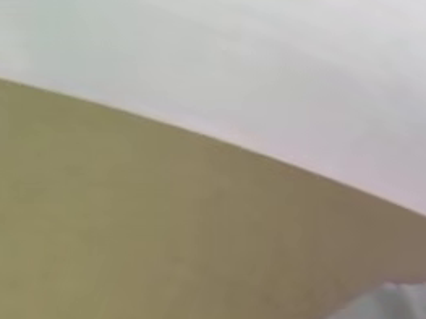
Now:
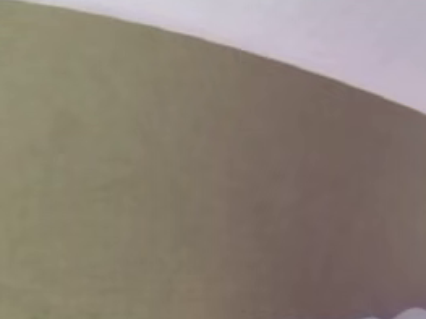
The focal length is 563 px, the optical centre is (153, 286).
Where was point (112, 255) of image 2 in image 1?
[244, 255]
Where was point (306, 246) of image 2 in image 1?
[340, 265]
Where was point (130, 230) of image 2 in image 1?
[252, 245]
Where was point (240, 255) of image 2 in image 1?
[306, 264]
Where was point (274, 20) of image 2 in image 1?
[320, 154]
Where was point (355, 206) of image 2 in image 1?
[365, 250]
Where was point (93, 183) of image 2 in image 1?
[233, 222]
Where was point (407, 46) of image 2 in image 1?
[395, 168]
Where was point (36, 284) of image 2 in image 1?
[209, 262]
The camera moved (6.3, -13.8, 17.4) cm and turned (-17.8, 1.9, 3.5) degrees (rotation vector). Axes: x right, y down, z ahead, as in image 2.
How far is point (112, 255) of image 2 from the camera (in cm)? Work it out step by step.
Match in image 1: (244, 255)
Lens distortion: small
Without the rotation = (244, 255) rotated by (17.8, -1.9, -3.5) degrees = (223, 66)
Disparity in y = 66 - 255 = -189 px
Pixels from centre = 66 - 286 = -220 px
Depth = (focal length * move down - pixels from centre * move ahead) / disparity = (563 * (-13.8) - (-220) * 17.4) / (-189) = (-7769.4 - (-3828)) / (-189) = -3941.4 / (-189) = 20.9 cm
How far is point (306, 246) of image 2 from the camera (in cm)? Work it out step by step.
Match in image 1: (340, 265)
Lens distortion: too large to triangulate
Depth ~ 23.1 cm
